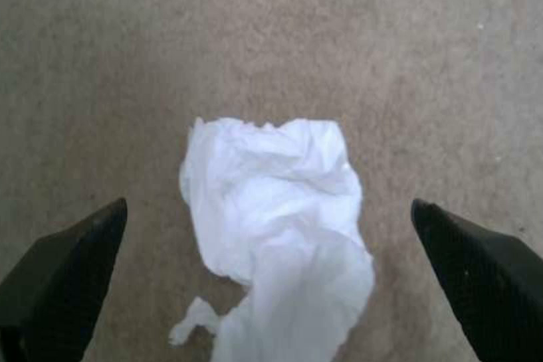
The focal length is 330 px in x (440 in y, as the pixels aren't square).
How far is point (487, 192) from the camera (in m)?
0.174
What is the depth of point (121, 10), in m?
0.163
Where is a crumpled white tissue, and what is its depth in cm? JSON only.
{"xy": [276, 244], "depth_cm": 12.2}
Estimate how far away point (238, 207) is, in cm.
14.2
